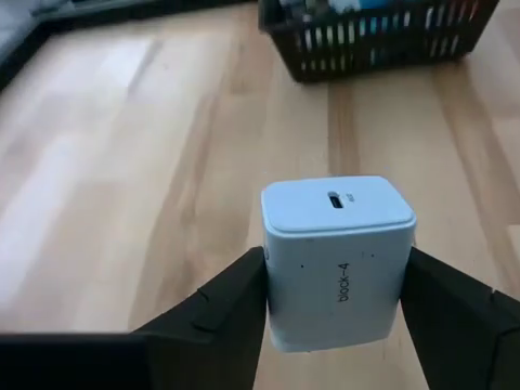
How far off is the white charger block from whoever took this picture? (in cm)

8cm

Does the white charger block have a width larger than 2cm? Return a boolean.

true

